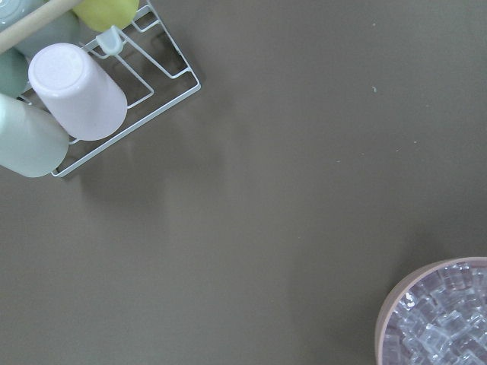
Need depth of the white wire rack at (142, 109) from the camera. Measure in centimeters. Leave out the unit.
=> 46.6
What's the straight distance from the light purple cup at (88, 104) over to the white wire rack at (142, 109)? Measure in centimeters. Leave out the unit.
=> 13.4
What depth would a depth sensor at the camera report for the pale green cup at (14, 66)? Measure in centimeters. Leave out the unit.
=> 35.2
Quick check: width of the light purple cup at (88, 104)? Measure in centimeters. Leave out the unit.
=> 6.4
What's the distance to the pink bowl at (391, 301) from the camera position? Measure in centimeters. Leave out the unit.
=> 36.1
